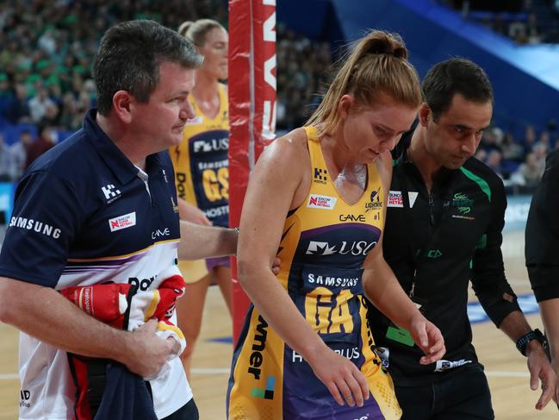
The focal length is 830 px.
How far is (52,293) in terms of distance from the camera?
2.09 metres

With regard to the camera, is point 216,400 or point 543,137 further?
point 543,137

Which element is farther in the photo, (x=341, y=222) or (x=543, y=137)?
(x=543, y=137)

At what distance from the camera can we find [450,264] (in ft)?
9.87

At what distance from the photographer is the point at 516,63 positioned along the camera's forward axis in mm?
23406

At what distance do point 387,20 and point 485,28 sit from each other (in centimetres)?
364

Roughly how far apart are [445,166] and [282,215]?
2.65ft

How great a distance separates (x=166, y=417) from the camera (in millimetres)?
2457

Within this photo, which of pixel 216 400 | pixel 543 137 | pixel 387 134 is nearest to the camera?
pixel 387 134

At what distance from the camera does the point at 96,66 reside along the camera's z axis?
90.0 inches

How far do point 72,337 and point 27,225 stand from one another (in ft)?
1.00

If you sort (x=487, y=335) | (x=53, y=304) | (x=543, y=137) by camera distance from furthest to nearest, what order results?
(x=543, y=137)
(x=487, y=335)
(x=53, y=304)

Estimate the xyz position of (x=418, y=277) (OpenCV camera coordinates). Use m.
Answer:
(0.50, 0.24, 2.97)

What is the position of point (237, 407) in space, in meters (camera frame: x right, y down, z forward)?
(-0.13, 0.63, 2.63)

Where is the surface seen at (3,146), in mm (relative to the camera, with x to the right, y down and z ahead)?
(-4424, -1023, 13258)

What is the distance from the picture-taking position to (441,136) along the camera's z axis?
289 centimetres

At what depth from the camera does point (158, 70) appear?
225 cm

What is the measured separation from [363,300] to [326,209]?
0.40 m

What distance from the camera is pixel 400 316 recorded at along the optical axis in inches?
108

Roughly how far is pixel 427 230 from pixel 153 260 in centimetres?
108

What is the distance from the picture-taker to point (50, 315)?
2.06 m

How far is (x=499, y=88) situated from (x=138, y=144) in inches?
886
